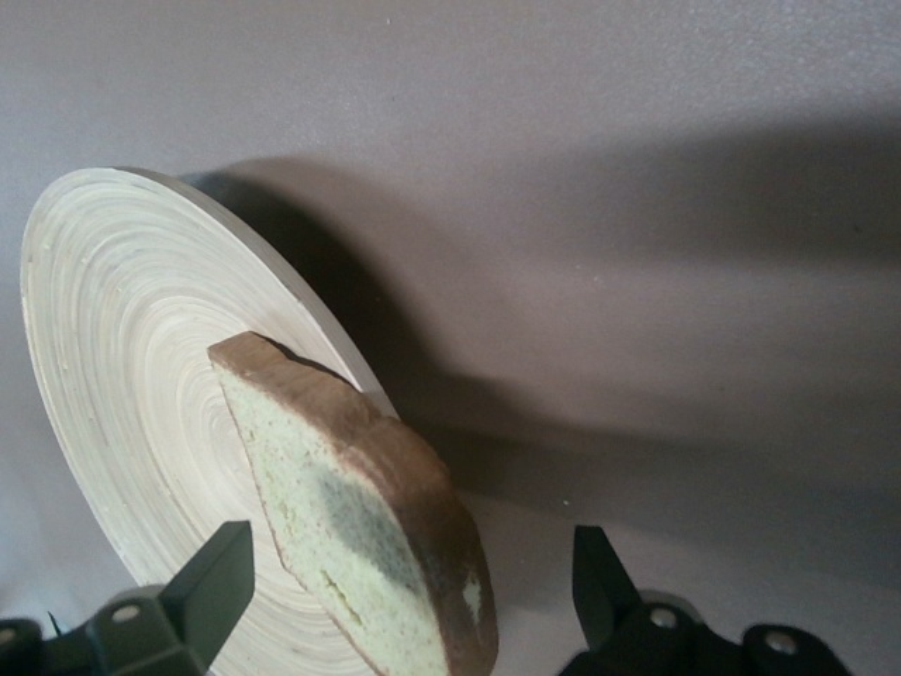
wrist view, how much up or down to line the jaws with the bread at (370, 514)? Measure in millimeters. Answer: up by 14
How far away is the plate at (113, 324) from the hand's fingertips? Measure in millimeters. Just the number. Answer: 228
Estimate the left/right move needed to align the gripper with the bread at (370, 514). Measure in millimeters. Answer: left by 12
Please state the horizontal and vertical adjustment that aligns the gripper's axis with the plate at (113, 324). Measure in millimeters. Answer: left by 173, then up by 53
